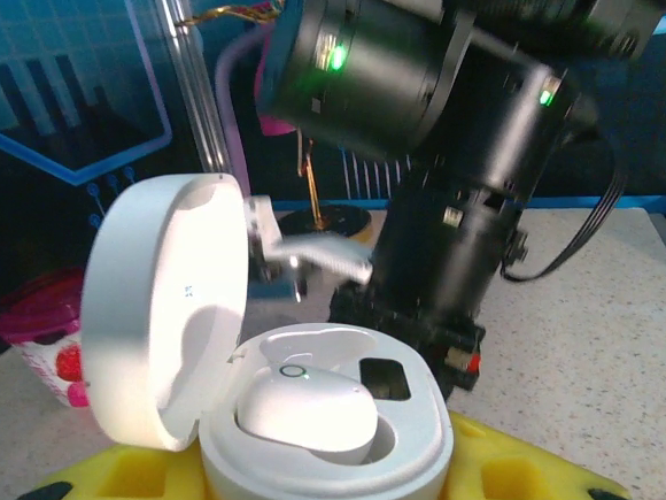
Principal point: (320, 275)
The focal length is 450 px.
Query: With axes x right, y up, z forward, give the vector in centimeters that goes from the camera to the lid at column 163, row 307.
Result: -2.6, -0.5, 7.5
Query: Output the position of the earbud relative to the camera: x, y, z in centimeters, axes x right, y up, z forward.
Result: 0.0, -1.9, 6.2
